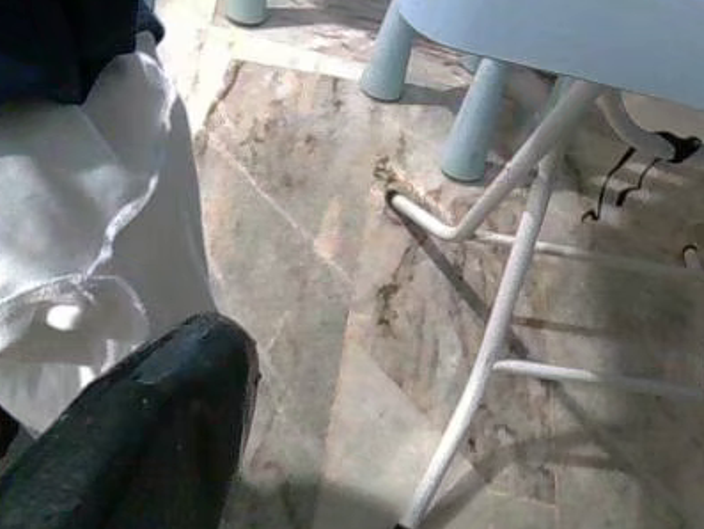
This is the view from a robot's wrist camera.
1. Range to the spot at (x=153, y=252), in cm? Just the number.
34.5
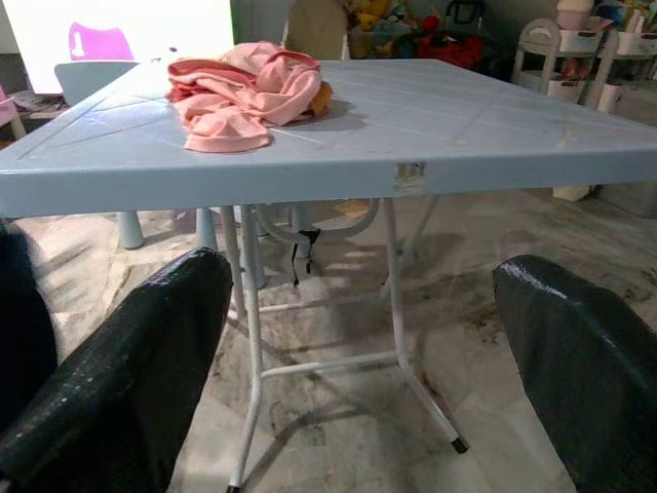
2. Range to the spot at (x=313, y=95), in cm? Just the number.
46.8
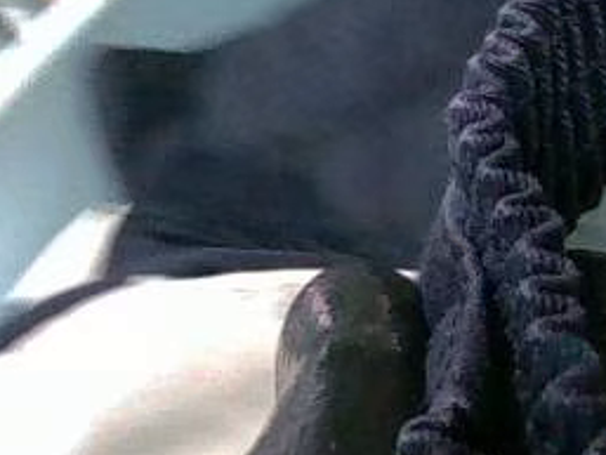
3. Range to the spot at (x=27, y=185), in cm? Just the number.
39.7
